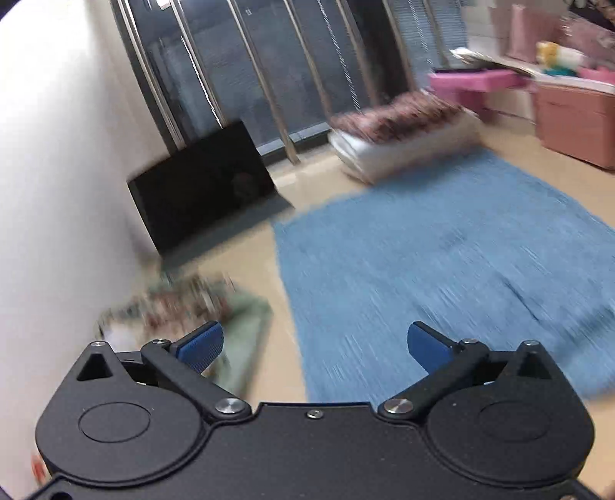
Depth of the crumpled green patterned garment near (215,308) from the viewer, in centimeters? ~28.9 centimeters.
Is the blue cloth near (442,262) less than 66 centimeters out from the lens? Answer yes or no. Yes.
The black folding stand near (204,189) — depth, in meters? ~0.551 meters.
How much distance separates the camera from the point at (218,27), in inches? ~20.9 inches.
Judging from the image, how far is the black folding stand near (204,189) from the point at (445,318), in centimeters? ~51.1 centimeters.
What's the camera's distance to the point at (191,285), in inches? ~12.8 inches.
